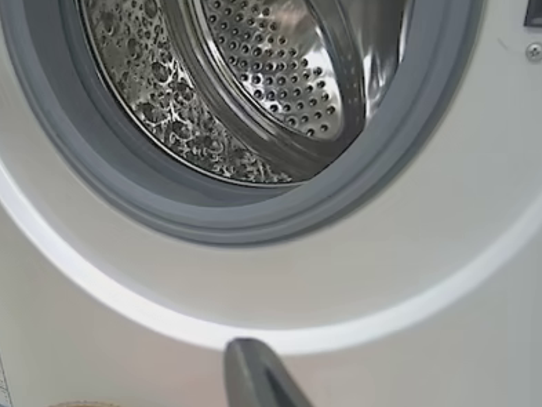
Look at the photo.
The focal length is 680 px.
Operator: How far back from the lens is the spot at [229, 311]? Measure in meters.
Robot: 0.501 m
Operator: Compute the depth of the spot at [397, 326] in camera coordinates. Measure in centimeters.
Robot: 44.1 cm
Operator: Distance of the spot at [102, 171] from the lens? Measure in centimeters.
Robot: 51.4 cm
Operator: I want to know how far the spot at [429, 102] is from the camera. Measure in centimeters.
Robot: 41.3 cm
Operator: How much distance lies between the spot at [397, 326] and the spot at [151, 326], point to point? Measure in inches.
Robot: 6.9 in
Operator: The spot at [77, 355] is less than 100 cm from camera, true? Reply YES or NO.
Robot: YES
